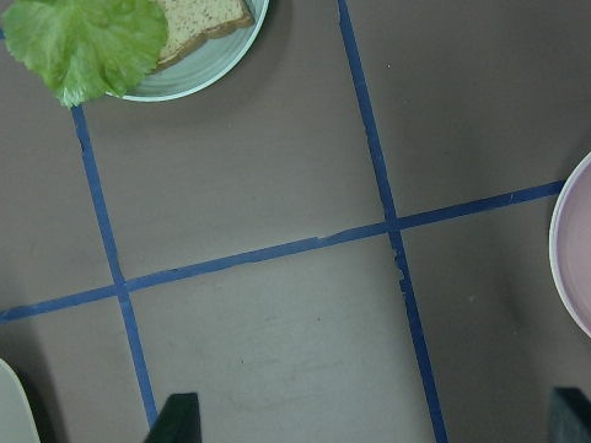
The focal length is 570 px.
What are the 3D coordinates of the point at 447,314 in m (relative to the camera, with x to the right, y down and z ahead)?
(0.129, 0.079, 0.479)

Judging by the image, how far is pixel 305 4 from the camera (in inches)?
18.69

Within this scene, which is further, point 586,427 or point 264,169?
point 264,169

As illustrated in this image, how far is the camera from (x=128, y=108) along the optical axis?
0.50 meters

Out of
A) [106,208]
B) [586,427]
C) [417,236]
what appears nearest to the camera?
[586,427]

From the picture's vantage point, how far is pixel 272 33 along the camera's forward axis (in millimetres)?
480

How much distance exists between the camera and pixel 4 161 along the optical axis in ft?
1.69

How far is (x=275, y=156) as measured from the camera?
0.49m

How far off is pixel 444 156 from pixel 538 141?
0.08 metres

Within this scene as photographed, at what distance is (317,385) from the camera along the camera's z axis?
49.6 centimetres

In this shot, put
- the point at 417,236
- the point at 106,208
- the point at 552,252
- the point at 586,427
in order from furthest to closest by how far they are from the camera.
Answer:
1. the point at 106,208
2. the point at 417,236
3. the point at 552,252
4. the point at 586,427

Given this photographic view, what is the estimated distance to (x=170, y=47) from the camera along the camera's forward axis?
0.47m

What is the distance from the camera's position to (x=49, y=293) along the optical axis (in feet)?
1.71

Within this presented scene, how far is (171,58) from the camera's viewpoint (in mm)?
468

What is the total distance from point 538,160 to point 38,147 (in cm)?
43.0

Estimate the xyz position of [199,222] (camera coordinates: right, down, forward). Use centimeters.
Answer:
(-8.3, 0.1, 49.9)

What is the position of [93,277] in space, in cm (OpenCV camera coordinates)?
(-17.7, 4.9, 51.4)

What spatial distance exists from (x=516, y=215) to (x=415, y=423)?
19.7 centimetres

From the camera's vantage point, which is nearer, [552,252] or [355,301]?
[552,252]

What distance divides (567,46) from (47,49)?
0.42 m

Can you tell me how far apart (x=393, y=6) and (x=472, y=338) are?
28.7 centimetres

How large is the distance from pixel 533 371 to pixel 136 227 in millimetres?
360

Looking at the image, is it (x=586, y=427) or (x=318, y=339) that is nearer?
(x=586, y=427)
